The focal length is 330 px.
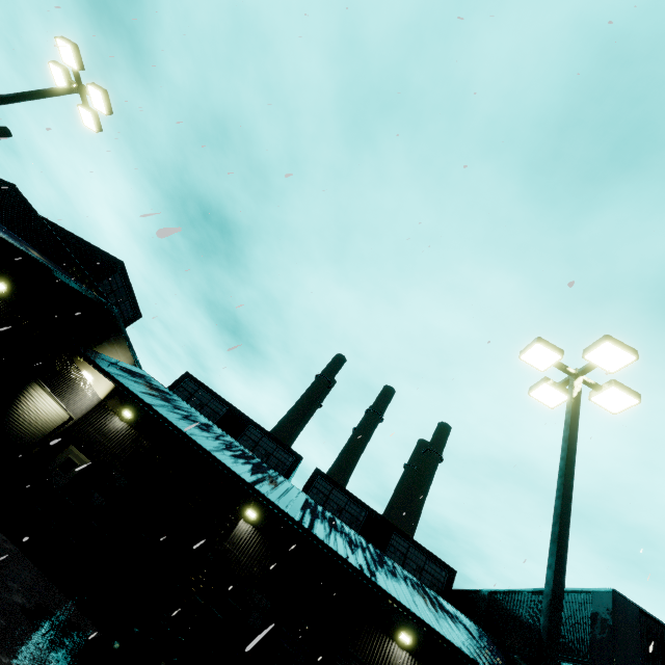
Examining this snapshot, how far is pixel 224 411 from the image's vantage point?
24.0 m

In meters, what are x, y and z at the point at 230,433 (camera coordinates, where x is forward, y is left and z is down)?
(23.12, 7.12, 7.05)

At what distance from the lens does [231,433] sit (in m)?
23.1

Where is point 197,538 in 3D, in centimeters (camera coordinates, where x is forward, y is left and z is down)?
(903, 365, 560)

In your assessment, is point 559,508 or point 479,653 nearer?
point 559,508

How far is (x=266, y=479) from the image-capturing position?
15.9 metres

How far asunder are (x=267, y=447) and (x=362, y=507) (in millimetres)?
7549

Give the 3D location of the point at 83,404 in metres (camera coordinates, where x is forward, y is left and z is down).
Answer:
(18.55, 13.88, 4.03)

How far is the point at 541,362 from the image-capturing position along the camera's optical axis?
793cm

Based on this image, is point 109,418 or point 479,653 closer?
point 479,653

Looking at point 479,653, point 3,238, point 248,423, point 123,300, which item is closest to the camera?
point 3,238

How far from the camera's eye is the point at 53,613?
28.1 feet

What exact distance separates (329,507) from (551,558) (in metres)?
18.8

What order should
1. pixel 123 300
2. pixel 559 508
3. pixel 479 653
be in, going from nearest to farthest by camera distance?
pixel 559 508 < pixel 479 653 < pixel 123 300

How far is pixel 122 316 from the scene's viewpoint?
21.7m

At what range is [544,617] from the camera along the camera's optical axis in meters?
4.67

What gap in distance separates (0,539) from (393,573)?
48.7 ft

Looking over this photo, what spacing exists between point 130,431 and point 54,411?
3707mm

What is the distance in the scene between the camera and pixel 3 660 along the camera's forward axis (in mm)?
5734

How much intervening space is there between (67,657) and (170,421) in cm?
763

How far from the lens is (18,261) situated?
17.2 meters

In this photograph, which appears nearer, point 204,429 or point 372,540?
point 204,429

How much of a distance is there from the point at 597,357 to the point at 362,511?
19169mm
